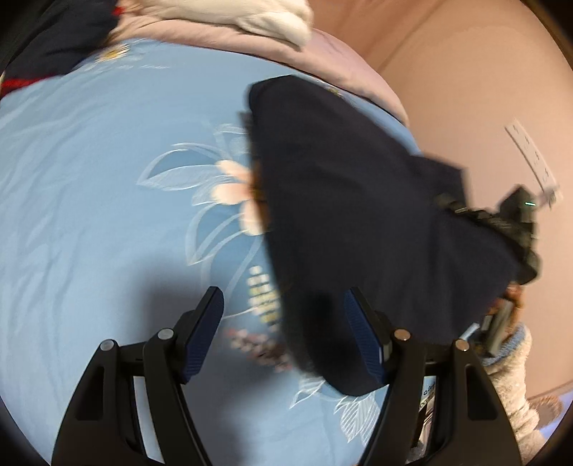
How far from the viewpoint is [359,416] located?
17.5 cm

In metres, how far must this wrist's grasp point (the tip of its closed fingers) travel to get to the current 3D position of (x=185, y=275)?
0.095

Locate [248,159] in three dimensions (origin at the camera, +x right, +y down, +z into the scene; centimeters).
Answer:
(-4.4, -9.6, 25.9)

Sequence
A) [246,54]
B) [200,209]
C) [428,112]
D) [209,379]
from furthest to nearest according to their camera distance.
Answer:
[428,112]
[246,54]
[200,209]
[209,379]

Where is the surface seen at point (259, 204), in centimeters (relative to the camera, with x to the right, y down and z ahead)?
(-2.7, -3.6, 23.6)

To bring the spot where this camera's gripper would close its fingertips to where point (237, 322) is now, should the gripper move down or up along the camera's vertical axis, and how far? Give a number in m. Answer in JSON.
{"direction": "down", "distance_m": 0.036}

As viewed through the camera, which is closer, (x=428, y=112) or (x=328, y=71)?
(x=328, y=71)

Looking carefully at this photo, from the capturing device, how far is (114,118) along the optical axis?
19.4 centimetres

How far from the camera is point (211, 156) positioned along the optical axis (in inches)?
9.51

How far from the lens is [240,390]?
154mm

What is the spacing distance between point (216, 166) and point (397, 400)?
10.11 inches

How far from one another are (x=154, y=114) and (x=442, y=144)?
117.5cm

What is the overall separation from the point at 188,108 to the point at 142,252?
0.710 feet

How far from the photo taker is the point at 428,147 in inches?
36.00

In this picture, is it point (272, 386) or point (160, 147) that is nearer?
point (272, 386)

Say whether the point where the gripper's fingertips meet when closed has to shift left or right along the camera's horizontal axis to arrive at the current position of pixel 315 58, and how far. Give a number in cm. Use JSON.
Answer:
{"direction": "right", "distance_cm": 8.2}

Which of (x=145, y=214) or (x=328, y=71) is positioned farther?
(x=328, y=71)

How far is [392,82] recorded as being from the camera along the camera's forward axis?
3.275 feet

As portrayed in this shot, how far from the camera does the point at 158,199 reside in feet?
0.621

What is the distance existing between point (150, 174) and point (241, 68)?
319mm

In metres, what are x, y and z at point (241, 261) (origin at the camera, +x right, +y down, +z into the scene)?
(-0.040, 0.021, 0.203)

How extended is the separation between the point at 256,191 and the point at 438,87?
1.234 meters

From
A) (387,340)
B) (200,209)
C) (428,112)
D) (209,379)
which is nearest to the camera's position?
(387,340)

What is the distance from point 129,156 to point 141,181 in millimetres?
42

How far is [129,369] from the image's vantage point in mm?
61

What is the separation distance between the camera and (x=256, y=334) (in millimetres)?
178

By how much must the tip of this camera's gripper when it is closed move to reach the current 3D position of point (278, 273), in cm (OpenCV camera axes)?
(-0.7, -0.2, 8.0)
